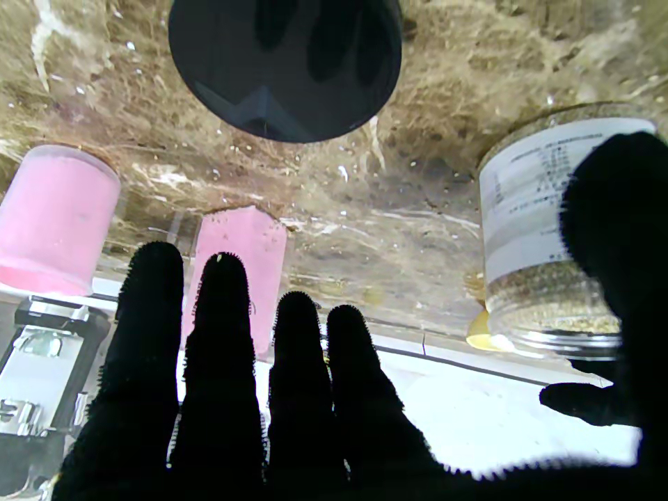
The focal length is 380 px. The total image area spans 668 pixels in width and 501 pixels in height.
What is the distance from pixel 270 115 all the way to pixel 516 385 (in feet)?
2.353

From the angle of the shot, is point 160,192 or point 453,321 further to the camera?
point 453,321

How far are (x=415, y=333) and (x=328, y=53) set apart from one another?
1.761 feet

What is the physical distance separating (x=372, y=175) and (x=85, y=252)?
17.4 cm

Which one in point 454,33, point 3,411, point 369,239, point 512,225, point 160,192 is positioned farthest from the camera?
point 3,411

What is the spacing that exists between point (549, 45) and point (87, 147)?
242 mm

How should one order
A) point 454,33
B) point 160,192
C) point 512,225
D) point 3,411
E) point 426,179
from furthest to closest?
point 3,411 > point 160,192 > point 426,179 > point 512,225 > point 454,33

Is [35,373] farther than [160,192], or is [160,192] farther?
[35,373]

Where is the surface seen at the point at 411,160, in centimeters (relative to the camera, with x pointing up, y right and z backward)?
(4.9, 4.1, -20.9)

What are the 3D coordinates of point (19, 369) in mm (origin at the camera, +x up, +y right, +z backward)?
(-144, -383, -431)

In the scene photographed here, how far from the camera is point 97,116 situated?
193mm

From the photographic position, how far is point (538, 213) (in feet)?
0.535

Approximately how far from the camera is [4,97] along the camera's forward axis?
7.24 inches

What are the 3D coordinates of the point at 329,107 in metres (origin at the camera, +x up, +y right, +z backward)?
(0.060, -0.002, -0.160)

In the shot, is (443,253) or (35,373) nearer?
(443,253)

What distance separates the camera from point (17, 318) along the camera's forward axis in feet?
1.510

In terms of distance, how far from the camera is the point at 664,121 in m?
0.174

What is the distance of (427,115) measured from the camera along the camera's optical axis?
7.01 inches

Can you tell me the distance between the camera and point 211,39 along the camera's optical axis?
0.453ft

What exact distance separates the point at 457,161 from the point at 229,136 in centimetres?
12.2

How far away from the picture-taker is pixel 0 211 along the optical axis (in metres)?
0.199

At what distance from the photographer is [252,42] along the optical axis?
0.138 m

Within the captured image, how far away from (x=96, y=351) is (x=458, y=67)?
525 mm
